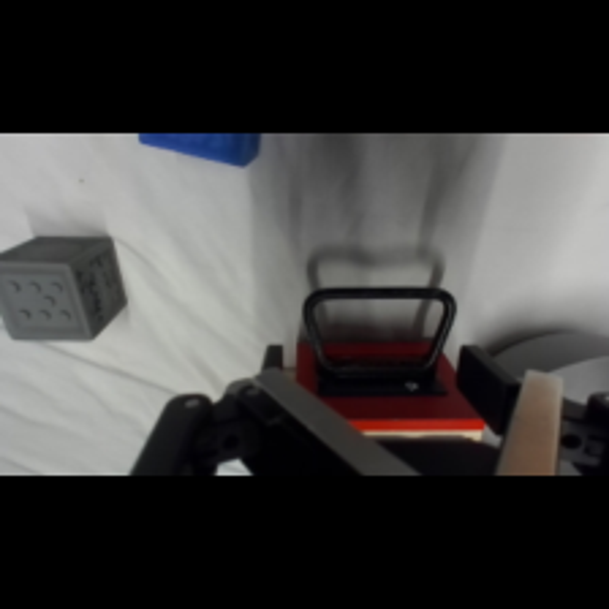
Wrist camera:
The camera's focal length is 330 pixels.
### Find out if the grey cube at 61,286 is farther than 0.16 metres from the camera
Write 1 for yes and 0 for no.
1

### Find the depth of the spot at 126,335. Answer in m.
0.277 metres

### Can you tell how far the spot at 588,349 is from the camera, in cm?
24.0 centimetres

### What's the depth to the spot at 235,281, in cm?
25.3 centimetres

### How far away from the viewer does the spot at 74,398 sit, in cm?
31.1 centimetres

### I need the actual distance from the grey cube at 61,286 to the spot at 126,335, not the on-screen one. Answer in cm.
8.0 centimetres

